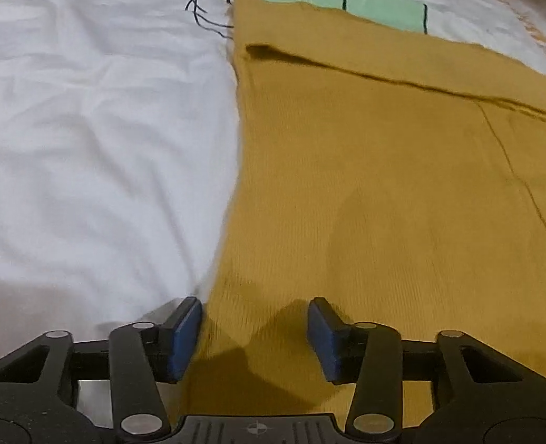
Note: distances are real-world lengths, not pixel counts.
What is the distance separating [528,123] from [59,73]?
368 mm

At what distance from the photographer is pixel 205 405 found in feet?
0.383

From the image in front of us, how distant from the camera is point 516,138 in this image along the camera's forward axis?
259mm

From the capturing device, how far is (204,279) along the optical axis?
149 mm

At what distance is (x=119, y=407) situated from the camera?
0.209 ft

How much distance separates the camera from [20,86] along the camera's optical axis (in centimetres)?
20.5

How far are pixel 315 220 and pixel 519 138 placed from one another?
20.5 cm

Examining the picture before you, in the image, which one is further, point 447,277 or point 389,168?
point 389,168

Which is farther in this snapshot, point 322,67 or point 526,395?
point 322,67

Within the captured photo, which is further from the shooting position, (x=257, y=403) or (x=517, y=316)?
(x=517, y=316)

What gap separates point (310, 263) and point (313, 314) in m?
0.033

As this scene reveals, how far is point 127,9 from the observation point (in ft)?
0.961

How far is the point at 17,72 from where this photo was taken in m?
0.214

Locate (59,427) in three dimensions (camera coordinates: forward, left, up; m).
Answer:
(0.054, 0.037, -0.036)

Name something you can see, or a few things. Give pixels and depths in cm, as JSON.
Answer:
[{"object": "mustard knit garment", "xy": [393, 194], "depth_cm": 19.4}]

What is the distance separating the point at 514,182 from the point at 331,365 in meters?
0.196

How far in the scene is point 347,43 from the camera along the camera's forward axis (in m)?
0.299

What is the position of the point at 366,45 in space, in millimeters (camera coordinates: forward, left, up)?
(304, -80, 150)
